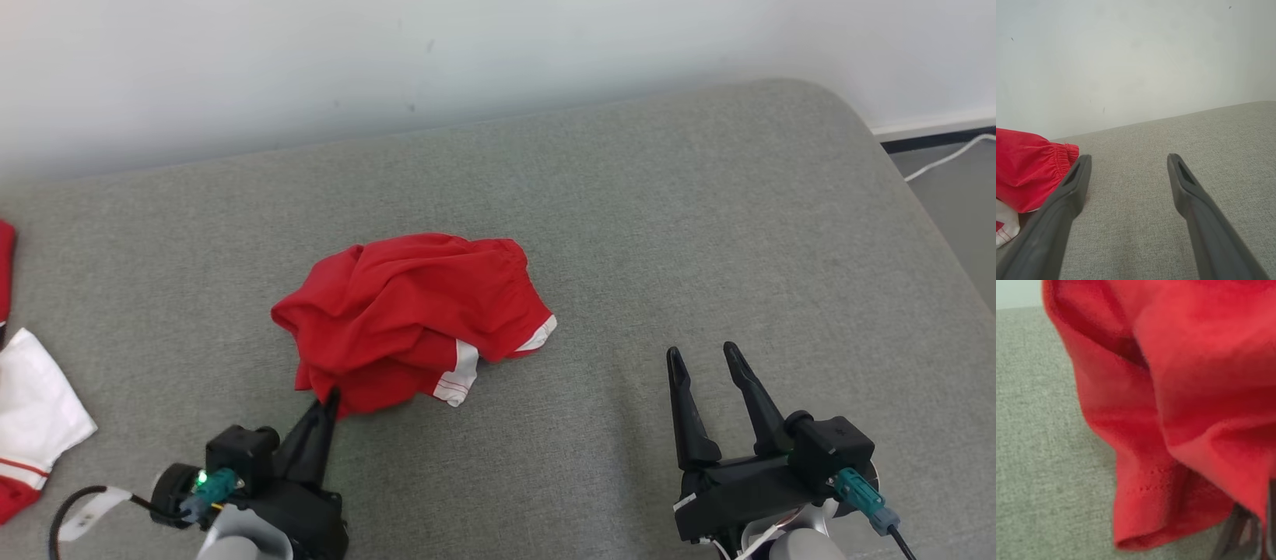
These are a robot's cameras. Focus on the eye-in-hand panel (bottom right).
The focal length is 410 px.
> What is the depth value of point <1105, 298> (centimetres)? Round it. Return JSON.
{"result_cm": 12}
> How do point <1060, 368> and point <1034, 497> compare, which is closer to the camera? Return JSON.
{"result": "point <1034, 497>"}
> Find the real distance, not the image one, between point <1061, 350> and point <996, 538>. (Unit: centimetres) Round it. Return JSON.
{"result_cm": 13}
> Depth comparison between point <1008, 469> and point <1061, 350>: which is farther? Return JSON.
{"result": "point <1061, 350>"}
